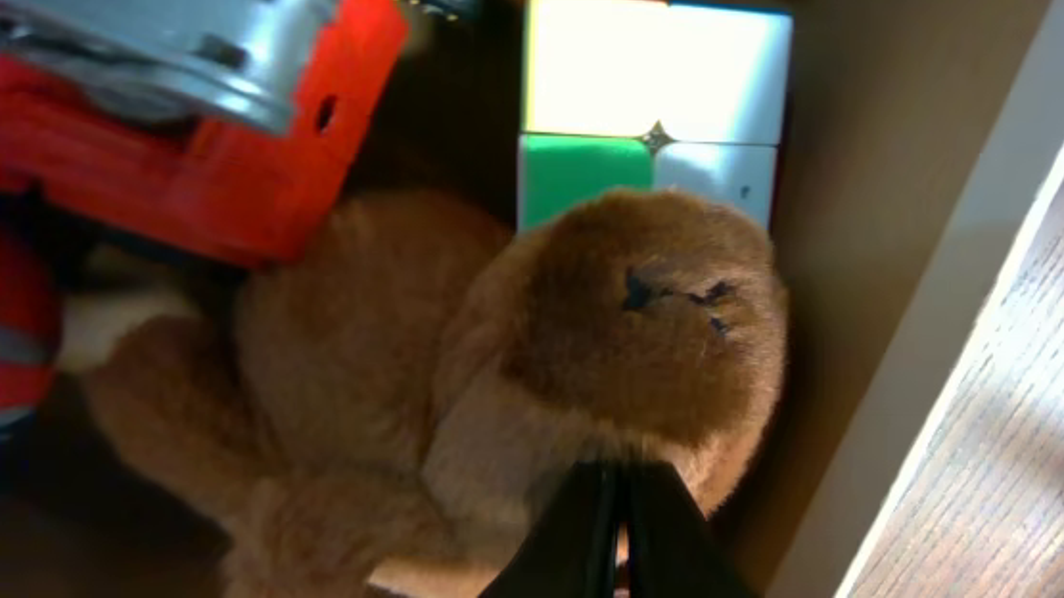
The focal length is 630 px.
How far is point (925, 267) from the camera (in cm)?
9.0
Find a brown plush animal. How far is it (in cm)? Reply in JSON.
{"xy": [447, 359], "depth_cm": 10.4}
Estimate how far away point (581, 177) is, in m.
0.117
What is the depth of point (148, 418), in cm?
11.2
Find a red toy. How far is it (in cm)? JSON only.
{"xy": [221, 188], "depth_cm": 9.4}
